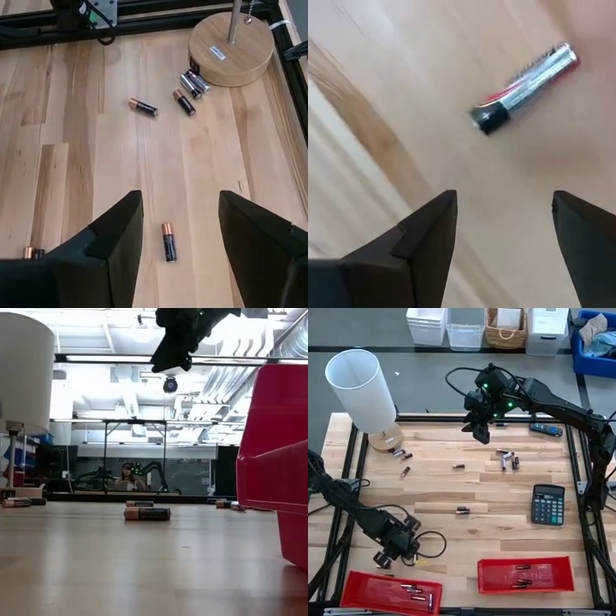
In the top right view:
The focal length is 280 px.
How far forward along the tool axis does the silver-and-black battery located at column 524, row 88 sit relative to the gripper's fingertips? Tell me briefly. 4.7 cm more.
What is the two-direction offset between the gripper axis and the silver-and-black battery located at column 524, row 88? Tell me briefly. Approximately 1.1 cm to the right and 4.0 cm up.
